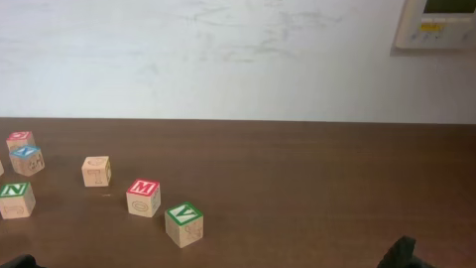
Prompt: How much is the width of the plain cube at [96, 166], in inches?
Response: 1.4

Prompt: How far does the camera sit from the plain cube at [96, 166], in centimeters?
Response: 41.6

